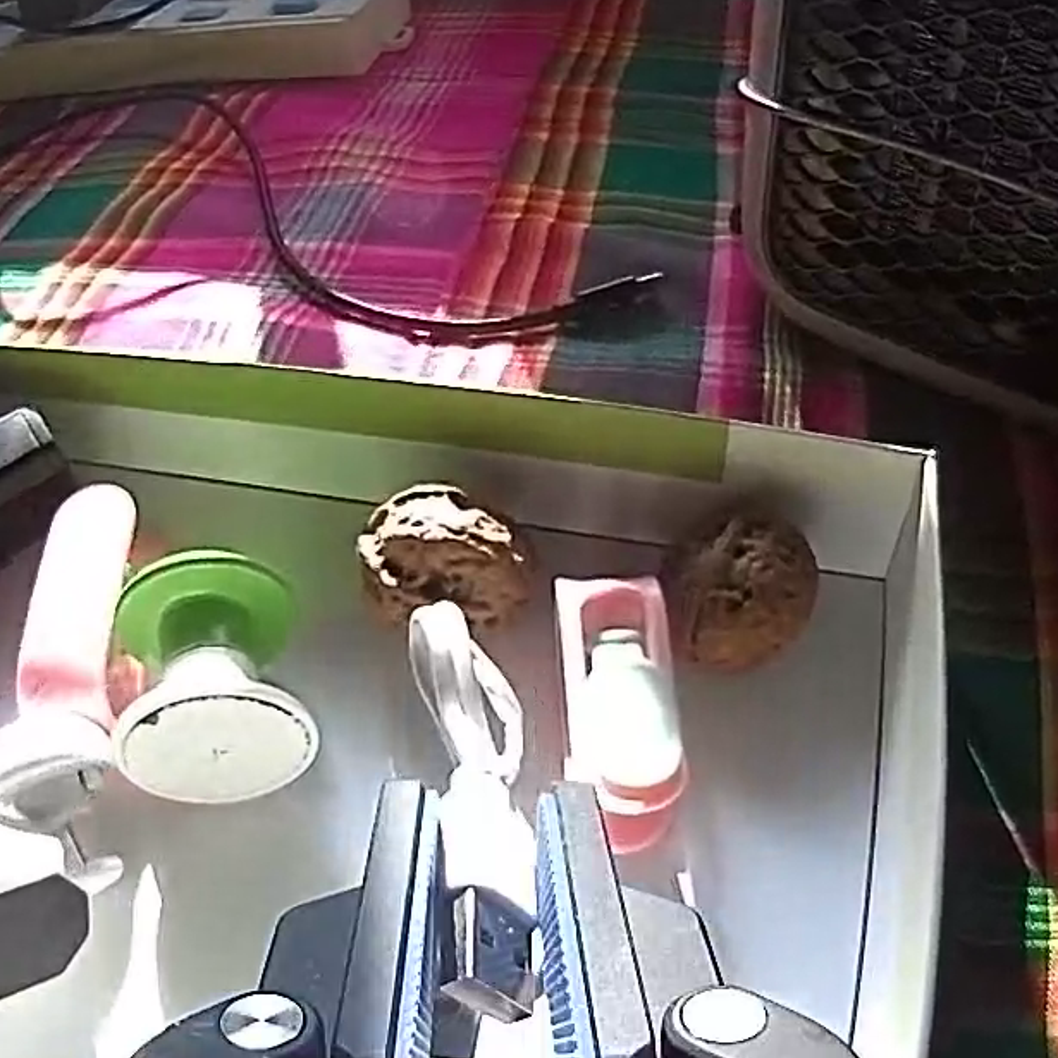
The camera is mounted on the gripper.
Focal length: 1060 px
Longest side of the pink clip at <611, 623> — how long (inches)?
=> Roughly 1.8 inches at its longest.
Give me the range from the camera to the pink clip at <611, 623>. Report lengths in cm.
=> 17.6 centimeters.
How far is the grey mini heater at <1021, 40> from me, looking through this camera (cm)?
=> Around 16.6 centimeters.
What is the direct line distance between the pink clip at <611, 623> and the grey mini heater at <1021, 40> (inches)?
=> My estimate is 5.4 inches.
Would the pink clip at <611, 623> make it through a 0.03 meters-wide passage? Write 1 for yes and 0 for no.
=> 1
